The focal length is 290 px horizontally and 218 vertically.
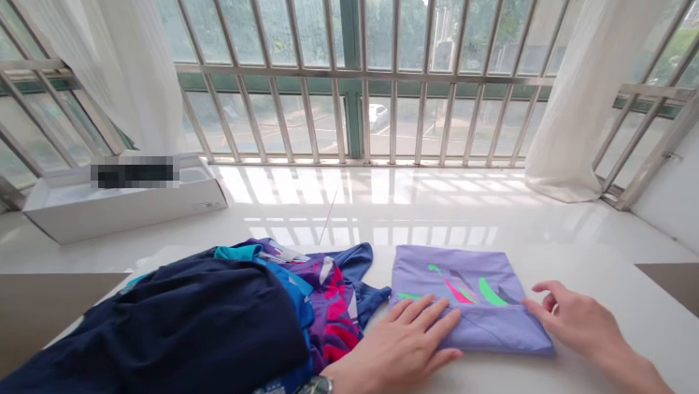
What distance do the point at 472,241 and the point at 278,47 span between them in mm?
1321

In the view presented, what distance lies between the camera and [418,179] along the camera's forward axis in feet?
3.861

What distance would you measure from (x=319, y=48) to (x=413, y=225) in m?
0.998

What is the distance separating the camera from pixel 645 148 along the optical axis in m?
0.691

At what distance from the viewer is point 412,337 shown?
32.4 cm

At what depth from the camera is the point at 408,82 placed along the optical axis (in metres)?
0.996

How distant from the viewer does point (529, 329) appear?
34.0cm

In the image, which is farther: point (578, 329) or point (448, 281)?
point (448, 281)

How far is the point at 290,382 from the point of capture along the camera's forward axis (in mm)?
308

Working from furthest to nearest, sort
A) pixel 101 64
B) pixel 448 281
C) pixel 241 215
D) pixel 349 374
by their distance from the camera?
pixel 241 215 → pixel 101 64 → pixel 448 281 → pixel 349 374

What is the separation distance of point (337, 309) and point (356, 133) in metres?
0.947

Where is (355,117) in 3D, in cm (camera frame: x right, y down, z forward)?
(2.9, -39.7, 112.9)

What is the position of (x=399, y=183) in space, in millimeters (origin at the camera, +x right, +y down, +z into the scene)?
(217, -74, 1225)

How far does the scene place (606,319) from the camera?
28.7 centimetres

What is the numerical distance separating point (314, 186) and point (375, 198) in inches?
10.93

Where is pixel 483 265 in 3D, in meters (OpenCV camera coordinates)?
(0.237, 0.160, 0.474)

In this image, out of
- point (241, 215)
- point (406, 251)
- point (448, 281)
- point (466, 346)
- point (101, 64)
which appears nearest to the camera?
point (466, 346)

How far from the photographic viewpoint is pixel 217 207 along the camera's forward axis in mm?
922

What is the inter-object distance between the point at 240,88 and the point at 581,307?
1.181m

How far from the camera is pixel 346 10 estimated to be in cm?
91.0

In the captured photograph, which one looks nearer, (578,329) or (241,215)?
(578,329)

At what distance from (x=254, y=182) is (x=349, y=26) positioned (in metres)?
0.833
